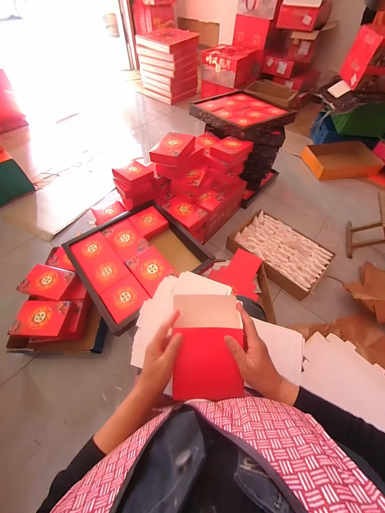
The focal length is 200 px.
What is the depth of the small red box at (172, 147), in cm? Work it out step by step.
Opposite edges: (158, 163), (188, 134)
Physical size ≈ 18.1 cm
Size in pixels = √((188 − 158)² + (163 − 134)²) = 42 px
Depth = focal length × physical size ÷ size in pixels = 200 × 18.1 ÷ 42 = 86.2 cm
